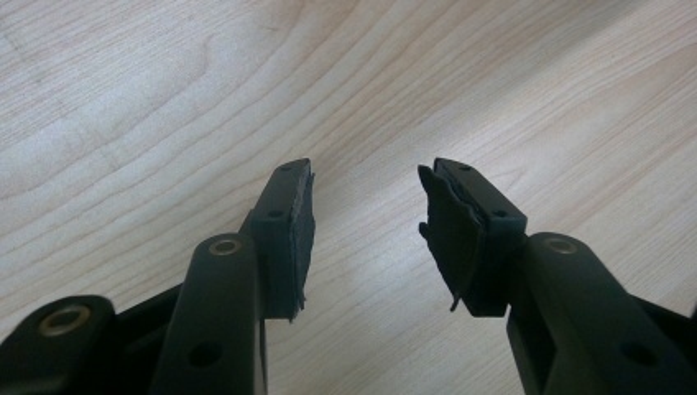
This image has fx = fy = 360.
<question>What's the camera depth reading for the spot at (523, 122)?
A. 379 mm
B. 182 mm</question>
<answer>B.</answer>
<question>What's the camera's distance to the spot at (165, 364)?
A. 31 mm
B. 50 mm</question>
<answer>B.</answer>
<question>What's the straight distance from the spot at (17, 311) over to the spot at (61, 282)? Give it in mm.</question>
<answer>20 mm.</answer>
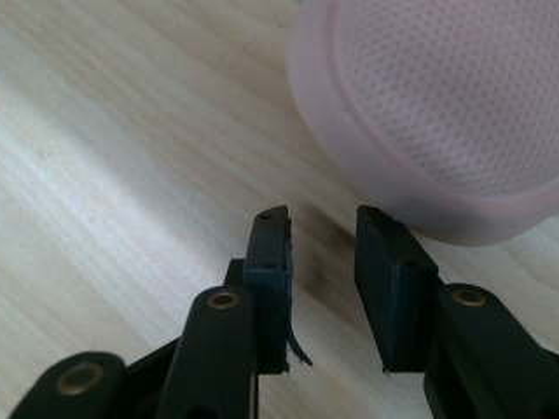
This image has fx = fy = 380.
<question>What's the camera depth reading for the spot at (203, 159)?
A. 67 mm
B. 124 mm</question>
<answer>B.</answer>
<question>What's the camera's distance to the spot at (142, 54)?
A. 126 mm
B. 234 mm</question>
<answer>A.</answer>
<question>What's the straight distance from the spot at (217, 276) over to the spot at (70, 182)?
A. 57 mm
B. 113 mm</question>
<answer>A.</answer>
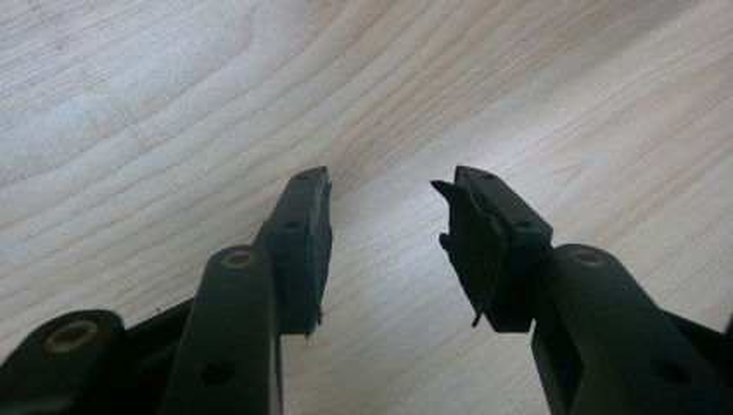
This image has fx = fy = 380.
<question>What's the camera depth reading for the spot at (662, 300)?
A. 190 mm
B. 108 mm</question>
<answer>A.</answer>
<question>What's the camera's distance to the spot at (576, 230)?
A. 181 mm
B. 279 mm</question>
<answer>A.</answer>
<question>What's the straight distance from the spot at (576, 230) over to the spot at (526, 222)?
A. 121 mm
B. 86 mm</question>
<answer>A.</answer>
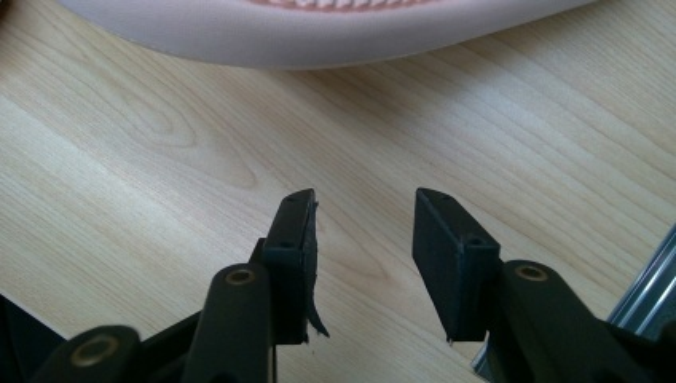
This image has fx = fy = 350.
<question>What's the camera depth reading for the spot at (101, 176)?
A. 376 mm
B. 172 mm
C. 79 mm</question>
<answer>B.</answer>
<question>What's the camera's distance to the spot at (531, 291)?
A. 31 mm
B. 15 mm
C. 7 mm
D. 65 mm</question>
<answer>D.</answer>
<question>What's the straight distance from the spot at (531, 291) over to the spot at (343, 241)?
A. 78 mm
B. 112 mm
C. 229 mm
D. 160 mm</question>
<answer>B.</answer>
